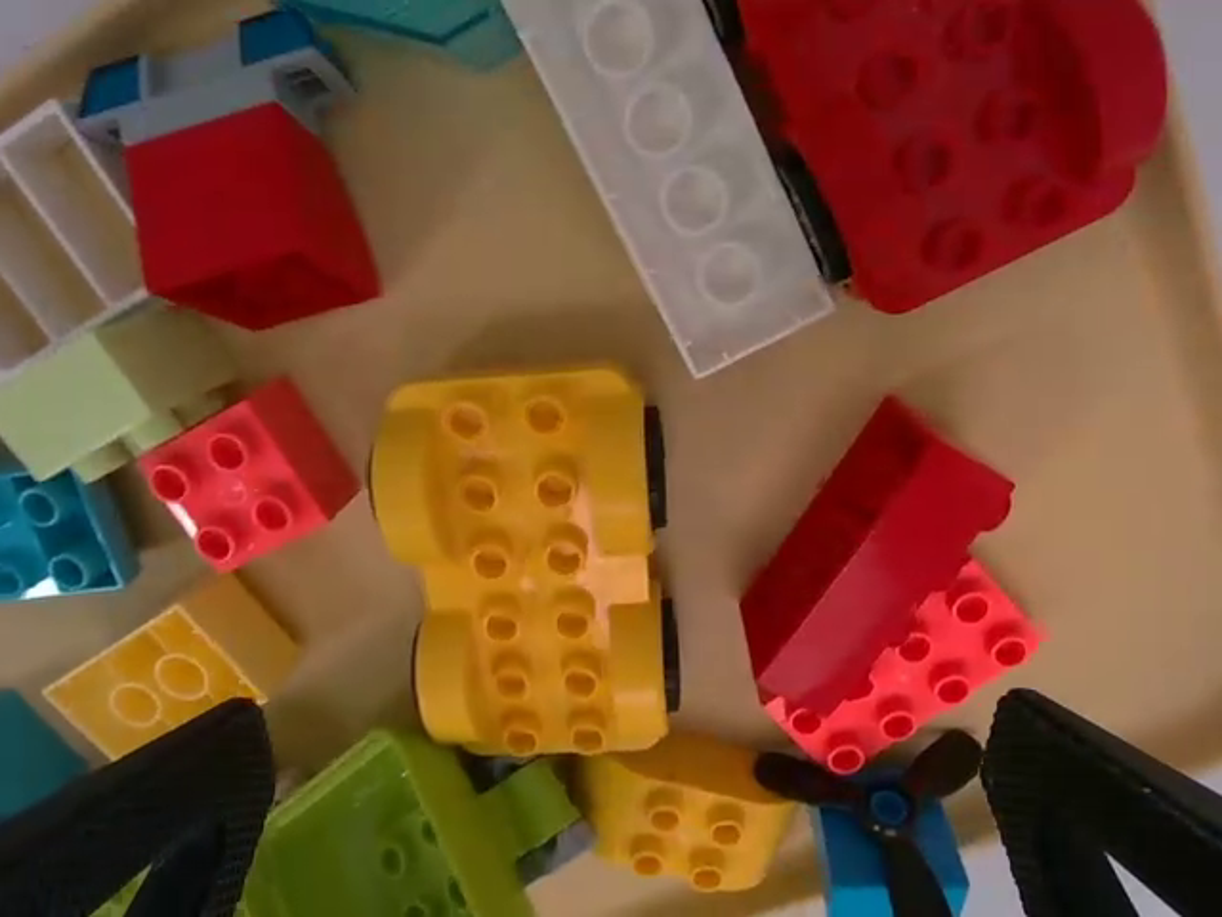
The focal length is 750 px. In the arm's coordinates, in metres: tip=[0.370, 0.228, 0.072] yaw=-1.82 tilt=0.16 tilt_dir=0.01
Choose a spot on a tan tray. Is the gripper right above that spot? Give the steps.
Tan tray: pixel (1089, 478)
Spot straight below the gripper: (642, 541)
Offset right in the image ≈ 0.105 m
Offset up in the image ≈ 0.005 m
Image right, in the arm's axes = (cos(yaw), sin(yaw)) = (cos(-1.82), sin(-1.82)) = (-0.247, -0.969)
Image up, in the arm's axes = (-sin(yaw), cos(yaw)) = (0.969, -0.247)
Move = offset right × image right + offset up × image up = 0.105 × (-0.247, -0.969) + 0.005 × (0.969, -0.247) = (-0.021, -0.103) m
Goal = tip + move = (0.370, 0.228) + (-0.021, -0.103) = (0.349, 0.125) m
Distance to move = √((-0.021)² + (-0.103)²) = 0.105 m
Lined up (within 0.02 m)? 0.105 ≥ 0.02, so no
